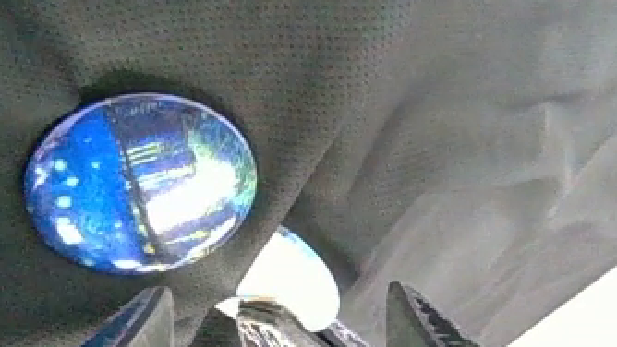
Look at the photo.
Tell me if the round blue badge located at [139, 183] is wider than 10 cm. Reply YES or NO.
NO

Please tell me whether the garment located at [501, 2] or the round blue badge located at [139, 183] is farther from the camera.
The garment, it's more distant.

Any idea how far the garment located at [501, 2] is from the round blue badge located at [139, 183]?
About 10.2 cm apart.

